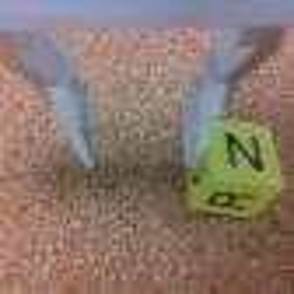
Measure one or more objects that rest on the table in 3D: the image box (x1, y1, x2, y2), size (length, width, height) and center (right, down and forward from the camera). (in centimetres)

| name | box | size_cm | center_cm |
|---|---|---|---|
| yellow letter cube | [186, 119, 284, 217] | [3.9, 3.3, 4.1] | [4.0, 1.3, 18.1] |

